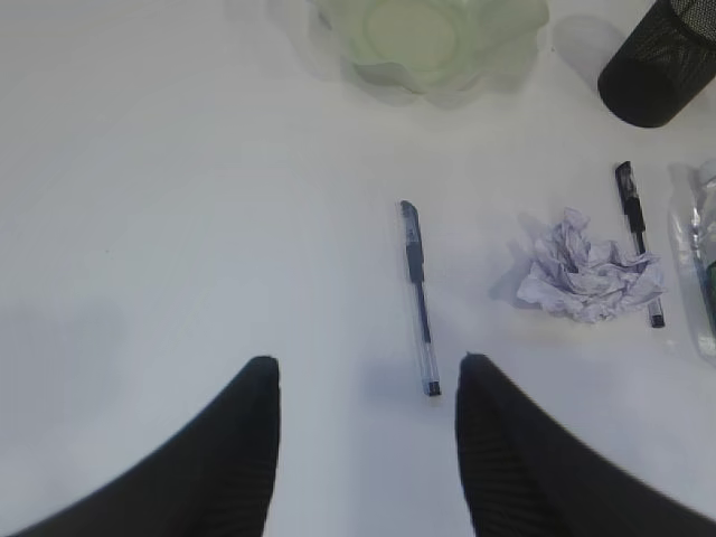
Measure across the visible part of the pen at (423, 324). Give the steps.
True size ≈ 14.9 cm
Edges: (408, 203), (432, 396)
Size in pixels = √((432 - 408)² + (396 - 203)²) = 194 px
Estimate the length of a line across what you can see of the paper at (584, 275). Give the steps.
True size ≈ 9.4 cm
Edges: (535, 247), (642, 308)
Size in pixels = √((642 - 535)² + (308 - 247)²) = 123 px
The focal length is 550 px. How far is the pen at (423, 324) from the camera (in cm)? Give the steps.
Depth = focal length × true size / size in pixels = 550 × 14.9 / 194 = 42.2 cm
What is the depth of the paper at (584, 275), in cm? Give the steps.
Depth = focal length × true size / size in pixels = 550 × 9.4 / 123 = 42.0 cm
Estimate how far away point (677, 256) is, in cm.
46.4
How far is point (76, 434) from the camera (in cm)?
33.7
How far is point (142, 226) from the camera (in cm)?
40.0
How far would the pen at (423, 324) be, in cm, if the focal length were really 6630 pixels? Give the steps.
Depth = focal length × true size / size in pixels = 6630 × 14.9 / 194 = 509.2 cm
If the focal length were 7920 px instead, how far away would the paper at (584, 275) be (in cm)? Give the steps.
Depth = focal length × true size / size in pixels = 7920 × 9.4 / 123 = 605.3 cm
